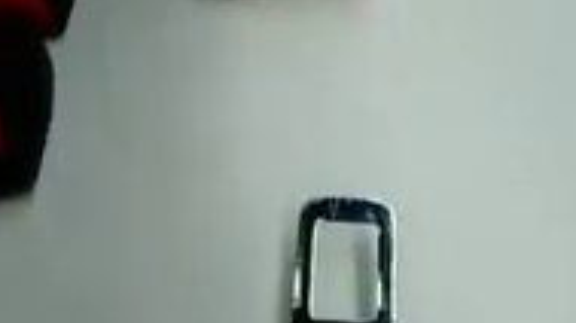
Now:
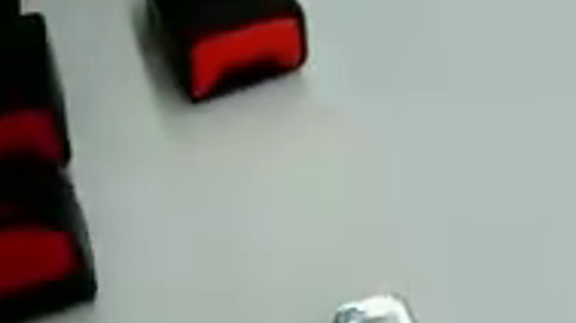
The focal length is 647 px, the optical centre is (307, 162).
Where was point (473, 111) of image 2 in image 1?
[560, 73]
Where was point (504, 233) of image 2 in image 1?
[547, 239]
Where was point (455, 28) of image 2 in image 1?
out of view
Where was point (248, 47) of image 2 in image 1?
out of view
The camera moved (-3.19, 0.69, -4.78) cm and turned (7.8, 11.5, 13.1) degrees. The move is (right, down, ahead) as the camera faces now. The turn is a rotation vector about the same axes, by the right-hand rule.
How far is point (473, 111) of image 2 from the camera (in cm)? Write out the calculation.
Same point in image 1: (560, 73)
Lens distortion: too large to triangulate
Depth ≈ 24.7 cm
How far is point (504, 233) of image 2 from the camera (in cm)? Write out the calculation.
Same point in image 1: (547, 239)
Lens distortion: too large to triangulate
Depth ≈ 21.2 cm
